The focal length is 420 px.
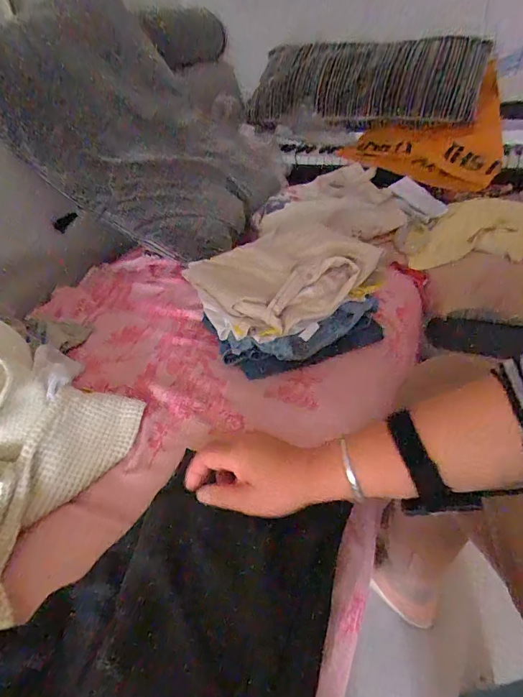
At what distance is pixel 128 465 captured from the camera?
0.533 metres

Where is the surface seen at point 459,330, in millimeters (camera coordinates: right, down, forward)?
(436, -39, 929)

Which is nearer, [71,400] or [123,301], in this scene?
[71,400]

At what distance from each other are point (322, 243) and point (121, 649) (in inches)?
23.60

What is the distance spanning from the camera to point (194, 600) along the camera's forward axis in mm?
395

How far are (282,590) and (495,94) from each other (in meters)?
1.390

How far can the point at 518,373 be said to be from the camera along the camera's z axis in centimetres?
32.2

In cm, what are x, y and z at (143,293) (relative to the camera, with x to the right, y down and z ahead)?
(-23.6, -11.0, 84.4)

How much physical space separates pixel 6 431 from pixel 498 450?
1.653ft

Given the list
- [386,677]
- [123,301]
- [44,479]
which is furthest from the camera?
[123,301]

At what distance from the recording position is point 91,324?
2.606ft

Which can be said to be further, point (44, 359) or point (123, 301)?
point (123, 301)

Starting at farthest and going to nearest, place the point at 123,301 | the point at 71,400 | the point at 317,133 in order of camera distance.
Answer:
the point at 317,133
the point at 123,301
the point at 71,400

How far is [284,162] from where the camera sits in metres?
1.126

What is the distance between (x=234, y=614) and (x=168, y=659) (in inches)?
2.58

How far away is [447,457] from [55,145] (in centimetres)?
84.1

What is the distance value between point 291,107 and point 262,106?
143 millimetres

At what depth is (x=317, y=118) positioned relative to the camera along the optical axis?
47.54 inches

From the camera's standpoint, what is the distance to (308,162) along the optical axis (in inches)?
48.39

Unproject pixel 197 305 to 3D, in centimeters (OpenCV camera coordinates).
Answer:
(-11.9, -8.1, 78.4)

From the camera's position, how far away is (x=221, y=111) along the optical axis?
1.091 meters

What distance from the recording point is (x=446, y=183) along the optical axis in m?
1.003

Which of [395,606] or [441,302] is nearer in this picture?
[395,606]
